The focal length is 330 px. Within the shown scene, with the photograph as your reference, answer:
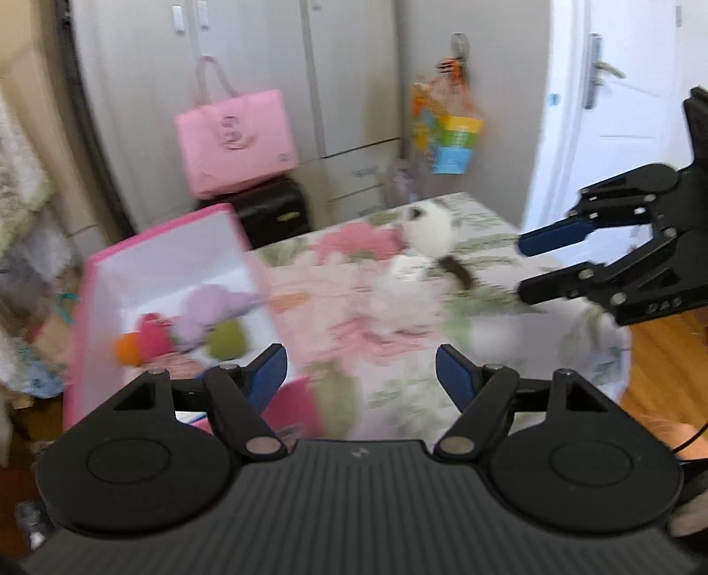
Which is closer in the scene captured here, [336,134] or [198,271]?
[198,271]

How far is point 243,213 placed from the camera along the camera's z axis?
2.849 ft

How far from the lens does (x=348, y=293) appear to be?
41.8 cm

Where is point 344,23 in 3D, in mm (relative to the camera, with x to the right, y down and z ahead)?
(-42, -827, 864)

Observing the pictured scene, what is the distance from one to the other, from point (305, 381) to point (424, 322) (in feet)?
0.67

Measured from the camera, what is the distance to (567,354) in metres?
0.32

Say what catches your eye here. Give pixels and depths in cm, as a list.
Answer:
- lilac plush (213, 305): 36.0 cm
- white door (620, 133): 73.7 cm
- white plush cat (432, 232): 42.8 cm
- box (95, 283): 31.2 cm
- colourful bag (447, 128): 81.5 cm

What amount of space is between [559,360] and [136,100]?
1.11 metres

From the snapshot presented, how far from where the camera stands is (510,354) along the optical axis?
0.33 meters

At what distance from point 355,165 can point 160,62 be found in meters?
0.81

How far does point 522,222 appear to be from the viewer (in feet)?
2.76

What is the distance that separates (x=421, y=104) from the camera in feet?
3.01

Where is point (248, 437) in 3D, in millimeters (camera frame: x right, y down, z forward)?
(-24, 36, 63)

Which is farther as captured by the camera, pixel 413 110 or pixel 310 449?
pixel 413 110

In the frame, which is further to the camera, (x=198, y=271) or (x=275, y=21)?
(x=275, y=21)

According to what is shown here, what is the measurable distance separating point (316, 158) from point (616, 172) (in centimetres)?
108.2

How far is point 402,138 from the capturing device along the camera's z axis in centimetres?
125.2

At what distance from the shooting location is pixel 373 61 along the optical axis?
1.00 m
